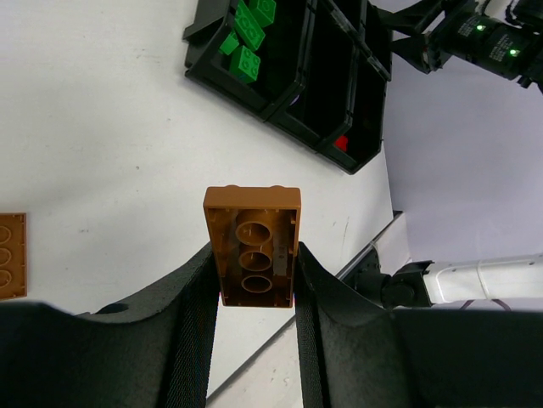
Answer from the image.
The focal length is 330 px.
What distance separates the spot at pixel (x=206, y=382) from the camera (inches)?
4.4 inches

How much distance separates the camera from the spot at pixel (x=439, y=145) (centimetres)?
73.5 centimetres

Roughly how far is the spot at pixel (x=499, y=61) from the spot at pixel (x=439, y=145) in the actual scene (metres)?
0.328 metres

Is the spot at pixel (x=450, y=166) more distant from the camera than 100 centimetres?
No

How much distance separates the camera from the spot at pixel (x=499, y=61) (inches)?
16.6 inches

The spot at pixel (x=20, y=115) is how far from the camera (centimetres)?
25.7 centimetres

